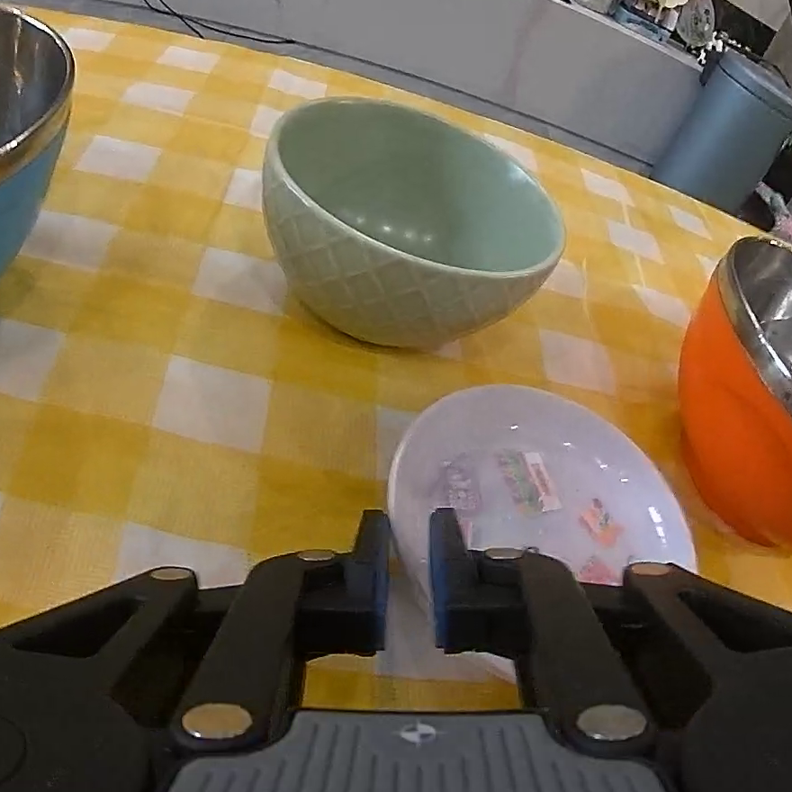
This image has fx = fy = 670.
The real width of the green bowl at (445, 242) is roughly eighty-seven millimetres.
The distance between the lens and the green bowl at (445, 242) is two hundred forty-nine millimetres.
The camera sees the yellow-and-white checked cloth at (135, 404) at a depth of one hundred seventy-seven millimetres.
